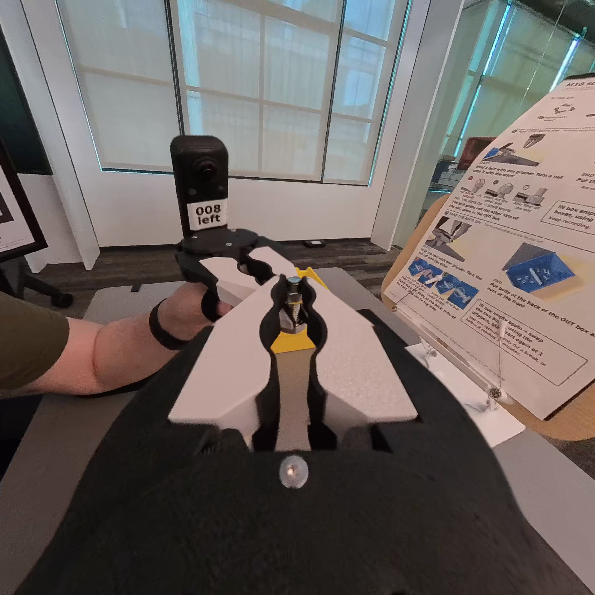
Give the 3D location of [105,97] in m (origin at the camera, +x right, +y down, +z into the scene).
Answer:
(-1.582, -1.648, 2.056)

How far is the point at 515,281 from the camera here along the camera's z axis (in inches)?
12.97

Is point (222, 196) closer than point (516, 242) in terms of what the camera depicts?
Yes

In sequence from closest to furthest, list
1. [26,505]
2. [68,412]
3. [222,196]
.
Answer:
[222,196] → [26,505] → [68,412]

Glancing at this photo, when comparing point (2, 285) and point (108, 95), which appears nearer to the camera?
point (2, 285)

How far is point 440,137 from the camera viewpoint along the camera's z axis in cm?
294.5

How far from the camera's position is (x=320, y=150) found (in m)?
2.930

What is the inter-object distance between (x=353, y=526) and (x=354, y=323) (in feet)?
0.203

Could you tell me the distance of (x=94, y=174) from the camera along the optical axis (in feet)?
7.252

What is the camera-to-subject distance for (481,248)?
37.1cm

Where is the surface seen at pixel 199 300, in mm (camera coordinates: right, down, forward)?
(-91, 3, 231)

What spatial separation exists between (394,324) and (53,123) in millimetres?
2817

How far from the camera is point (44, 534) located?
0.267m

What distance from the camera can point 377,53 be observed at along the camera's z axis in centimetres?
265.9

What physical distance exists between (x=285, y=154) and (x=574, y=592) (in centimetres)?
321.2

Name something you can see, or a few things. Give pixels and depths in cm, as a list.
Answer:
- nut [292, 294]: 14.3 cm
- instruction sheet [509, 257]: 34.0 cm

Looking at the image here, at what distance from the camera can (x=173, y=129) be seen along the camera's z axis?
91.28 inches

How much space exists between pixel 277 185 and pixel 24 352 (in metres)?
2.901
